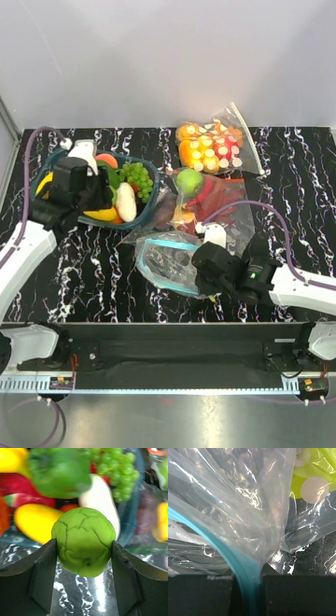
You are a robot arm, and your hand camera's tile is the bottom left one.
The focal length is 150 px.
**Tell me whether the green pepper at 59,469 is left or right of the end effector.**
left

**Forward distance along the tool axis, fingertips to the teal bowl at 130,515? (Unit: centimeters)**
11.4 centimeters

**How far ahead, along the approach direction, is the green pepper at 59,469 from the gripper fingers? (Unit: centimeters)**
8.3 centimeters

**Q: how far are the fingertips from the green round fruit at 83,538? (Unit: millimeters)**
22 millimeters

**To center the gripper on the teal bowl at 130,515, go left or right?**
right

